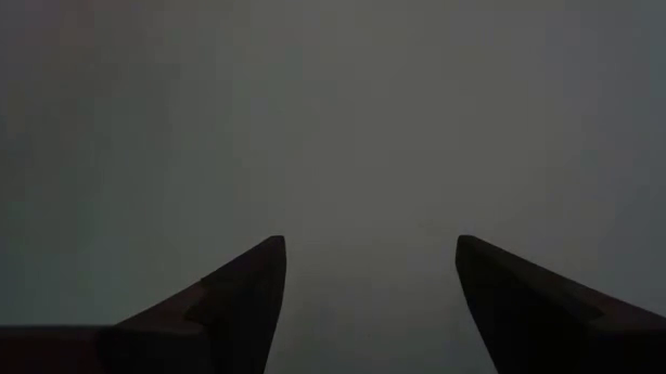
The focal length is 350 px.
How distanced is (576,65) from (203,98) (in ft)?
0.630

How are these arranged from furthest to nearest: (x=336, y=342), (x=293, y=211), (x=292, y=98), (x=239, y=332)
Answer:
(x=292, y=98) → (x=293, y=211) → (x=336, y=342) → (x=239, y=332)

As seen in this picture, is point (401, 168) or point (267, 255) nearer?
point (267, 255)

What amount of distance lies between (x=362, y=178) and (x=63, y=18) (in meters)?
0.238

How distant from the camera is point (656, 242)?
128mm

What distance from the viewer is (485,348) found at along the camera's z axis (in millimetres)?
118

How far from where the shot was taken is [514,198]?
14.2 centimetres

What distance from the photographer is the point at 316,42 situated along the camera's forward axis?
200mm

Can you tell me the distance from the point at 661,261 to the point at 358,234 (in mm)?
111

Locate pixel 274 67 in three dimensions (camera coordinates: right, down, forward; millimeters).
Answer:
(-32, -66, 194)

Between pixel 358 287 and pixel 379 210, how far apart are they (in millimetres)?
33

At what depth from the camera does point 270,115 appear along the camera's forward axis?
0.179 meters

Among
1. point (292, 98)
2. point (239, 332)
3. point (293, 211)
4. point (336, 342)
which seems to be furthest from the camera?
point (292, 98)

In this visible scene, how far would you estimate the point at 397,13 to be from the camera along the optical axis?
8.03 inches

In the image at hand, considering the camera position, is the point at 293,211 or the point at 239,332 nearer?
the point at 239,332

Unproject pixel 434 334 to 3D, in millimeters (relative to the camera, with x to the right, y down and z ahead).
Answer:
(36, 52, 122)

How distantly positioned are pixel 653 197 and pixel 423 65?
115mm

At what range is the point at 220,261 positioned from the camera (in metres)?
0.145

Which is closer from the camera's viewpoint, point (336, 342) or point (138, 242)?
point (336, 342)

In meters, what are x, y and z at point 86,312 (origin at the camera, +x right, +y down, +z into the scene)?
(-0.099, 0.050, 0.140)

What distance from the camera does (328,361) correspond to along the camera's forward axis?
0.122 meters

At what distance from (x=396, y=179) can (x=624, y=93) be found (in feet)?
0.381

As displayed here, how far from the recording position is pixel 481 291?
8.9cm
